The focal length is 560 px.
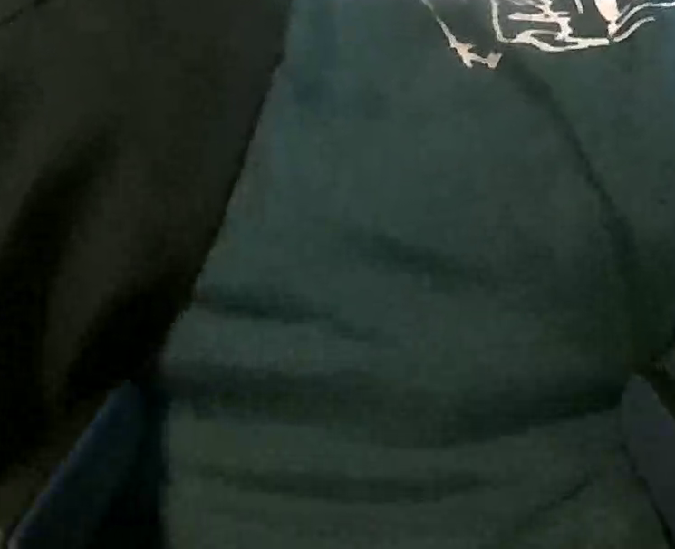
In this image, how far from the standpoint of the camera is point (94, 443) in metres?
0.094

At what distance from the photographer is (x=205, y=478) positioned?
0.110m

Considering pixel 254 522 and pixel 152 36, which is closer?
pixel 254 522

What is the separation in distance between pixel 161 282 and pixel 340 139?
5.2 cm

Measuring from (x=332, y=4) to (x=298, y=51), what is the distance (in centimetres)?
1.9

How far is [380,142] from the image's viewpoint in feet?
0.410

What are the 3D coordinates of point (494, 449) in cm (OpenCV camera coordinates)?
(3.0, 3.4, 10.2)

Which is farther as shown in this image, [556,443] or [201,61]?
[201,61]

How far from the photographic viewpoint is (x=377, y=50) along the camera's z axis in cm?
13.6

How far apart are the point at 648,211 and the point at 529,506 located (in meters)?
0.066

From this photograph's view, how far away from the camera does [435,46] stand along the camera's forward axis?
0.134 meters

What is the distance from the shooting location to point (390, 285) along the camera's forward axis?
11.2 centimetres

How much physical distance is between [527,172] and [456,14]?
0.052 meters

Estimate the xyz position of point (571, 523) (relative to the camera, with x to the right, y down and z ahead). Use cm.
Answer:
(4.6, 5.1, 9.8)

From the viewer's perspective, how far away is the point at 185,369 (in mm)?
114

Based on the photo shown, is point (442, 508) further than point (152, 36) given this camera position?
No

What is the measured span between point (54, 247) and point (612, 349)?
4.90 inches

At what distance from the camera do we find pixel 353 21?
141 mm

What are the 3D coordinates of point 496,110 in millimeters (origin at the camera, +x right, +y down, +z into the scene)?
(37, -38, 122)

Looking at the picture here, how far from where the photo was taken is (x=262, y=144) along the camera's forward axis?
13.2 cm

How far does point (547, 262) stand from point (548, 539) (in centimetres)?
5.6
